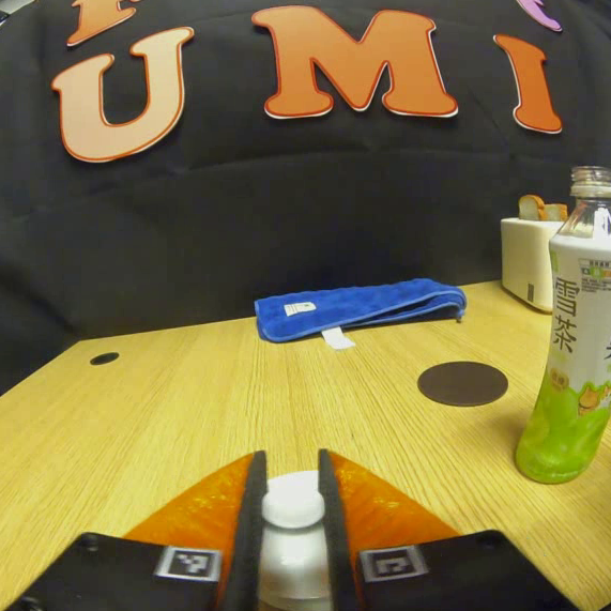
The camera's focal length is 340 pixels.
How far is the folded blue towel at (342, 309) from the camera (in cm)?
56.6
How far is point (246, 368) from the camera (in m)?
0.456
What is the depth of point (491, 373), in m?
0.321
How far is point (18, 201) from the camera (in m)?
0.504
